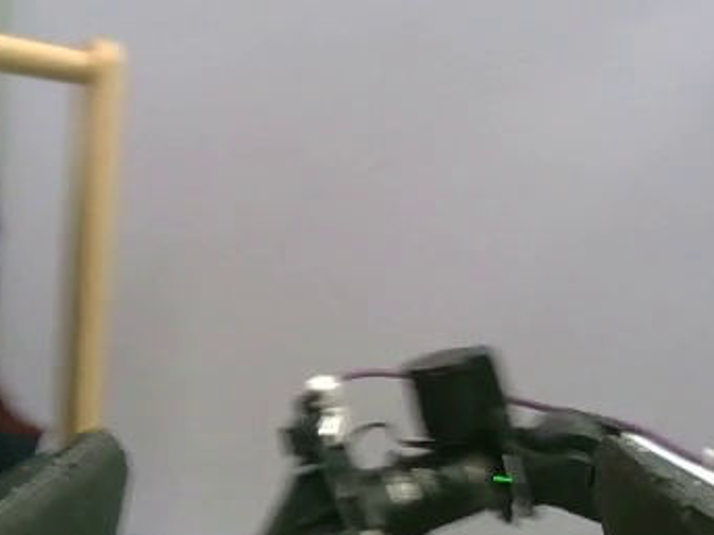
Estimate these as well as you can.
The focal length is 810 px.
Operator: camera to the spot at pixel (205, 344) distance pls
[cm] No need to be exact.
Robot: 99 centimetres.
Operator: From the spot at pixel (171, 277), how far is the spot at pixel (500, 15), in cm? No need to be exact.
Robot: 48 centimetres.
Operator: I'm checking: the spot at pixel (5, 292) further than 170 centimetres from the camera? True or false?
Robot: False.
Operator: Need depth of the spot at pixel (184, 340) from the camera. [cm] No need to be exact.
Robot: 100 centimetres.
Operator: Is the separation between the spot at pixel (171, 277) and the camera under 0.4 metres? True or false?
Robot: False.
